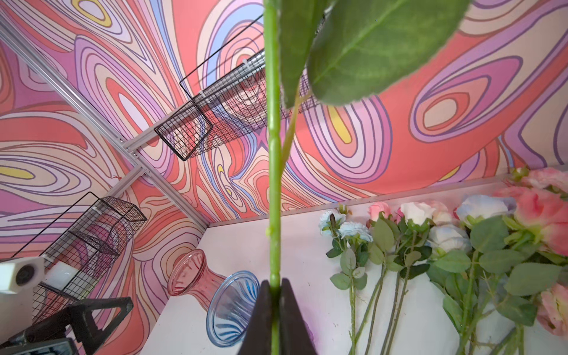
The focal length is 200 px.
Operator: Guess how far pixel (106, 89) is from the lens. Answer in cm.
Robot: About 64.2 centimetres.
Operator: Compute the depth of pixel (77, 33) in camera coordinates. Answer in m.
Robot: About 0.549 metres.
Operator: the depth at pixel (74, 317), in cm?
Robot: About 25.6 centimetres.
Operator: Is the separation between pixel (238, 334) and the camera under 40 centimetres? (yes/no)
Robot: Yes.
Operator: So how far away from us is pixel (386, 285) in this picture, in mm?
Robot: About 413 millimetres.
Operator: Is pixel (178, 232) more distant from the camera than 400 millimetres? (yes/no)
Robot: Yes.
